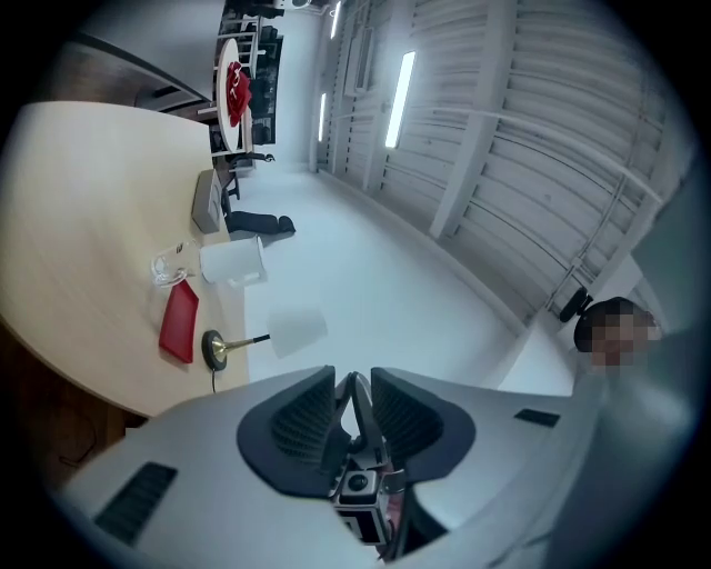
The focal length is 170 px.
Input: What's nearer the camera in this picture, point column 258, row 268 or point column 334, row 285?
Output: Point column 258, row 268.
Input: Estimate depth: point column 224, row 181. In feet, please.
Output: 10.6 ft.
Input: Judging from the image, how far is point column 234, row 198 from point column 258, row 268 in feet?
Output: 10.4 ft.
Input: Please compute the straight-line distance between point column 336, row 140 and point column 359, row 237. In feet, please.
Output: 12.0 ft.
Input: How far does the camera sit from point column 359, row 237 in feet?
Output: 6.4 ft.
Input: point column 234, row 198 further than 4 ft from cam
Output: Yes.
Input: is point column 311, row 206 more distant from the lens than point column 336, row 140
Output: No.
